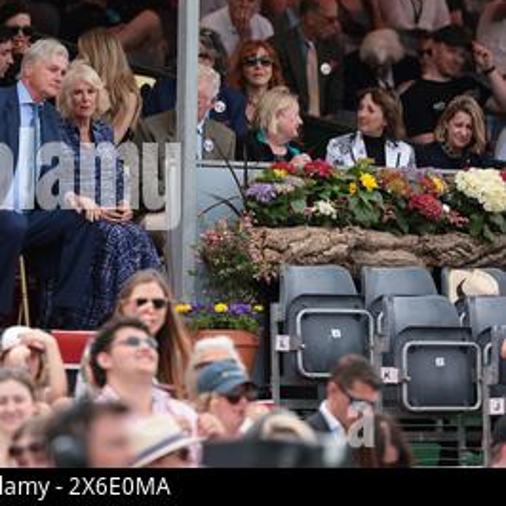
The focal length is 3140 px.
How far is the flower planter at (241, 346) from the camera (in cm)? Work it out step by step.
Opposite edges: (198, 331), (255, 358)
Real size ~ 35.5 cm
Apparent size = sqrt((255 - 198)**2 + (358 - 331)**2) = 63 px
Distance = focal length * real size / apparent size = 3140 * 35.5 / 63 = 1769.4 cm
